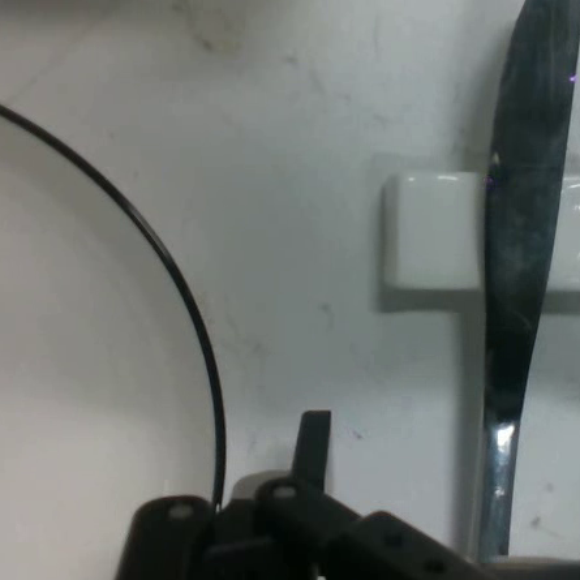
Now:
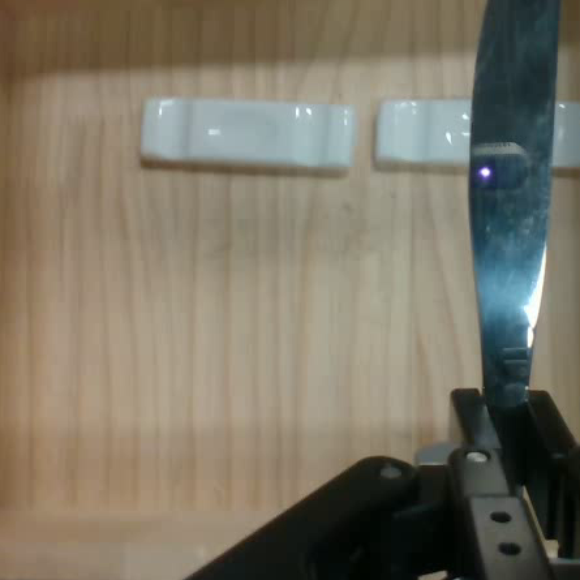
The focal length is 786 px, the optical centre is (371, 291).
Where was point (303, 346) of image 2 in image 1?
out of view
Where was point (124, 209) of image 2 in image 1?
out of view
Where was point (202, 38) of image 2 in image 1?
out of view
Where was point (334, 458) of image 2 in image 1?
out of view
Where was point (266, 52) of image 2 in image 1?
out of view
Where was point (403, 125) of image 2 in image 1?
out of view
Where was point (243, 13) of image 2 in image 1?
out of view
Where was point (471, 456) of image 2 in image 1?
on the gripper
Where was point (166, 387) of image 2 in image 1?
out of view
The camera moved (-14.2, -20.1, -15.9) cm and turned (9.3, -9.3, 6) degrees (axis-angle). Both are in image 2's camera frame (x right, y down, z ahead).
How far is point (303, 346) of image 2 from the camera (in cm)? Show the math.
Match in image 1: out of view, so can't triangulate
Depth by eye ≈ 39.9 cm
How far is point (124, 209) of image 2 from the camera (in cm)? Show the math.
Match in image 1: out of view, so can't triangulate
Depth by eye ≈ 41.8 cm
